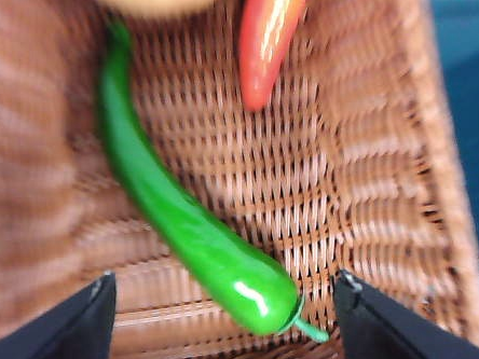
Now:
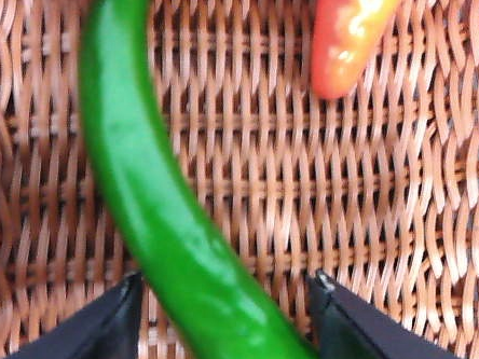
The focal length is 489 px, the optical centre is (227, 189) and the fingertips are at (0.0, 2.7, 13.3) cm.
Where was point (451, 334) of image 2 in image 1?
[349, 243]
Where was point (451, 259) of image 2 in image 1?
[342, 197]
